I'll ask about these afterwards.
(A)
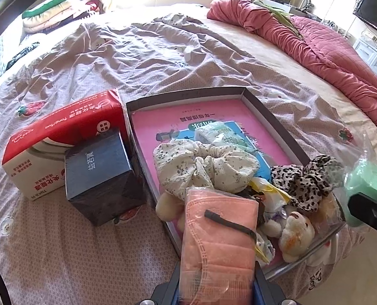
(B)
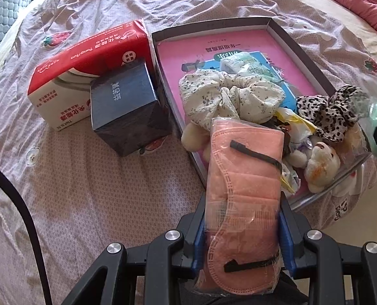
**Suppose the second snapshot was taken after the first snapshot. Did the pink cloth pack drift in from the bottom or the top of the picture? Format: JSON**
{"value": "the bottom"}

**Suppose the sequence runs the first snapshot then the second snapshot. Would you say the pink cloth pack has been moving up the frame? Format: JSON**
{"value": "yes"}

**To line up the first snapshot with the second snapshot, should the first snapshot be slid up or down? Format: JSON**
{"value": "up"}

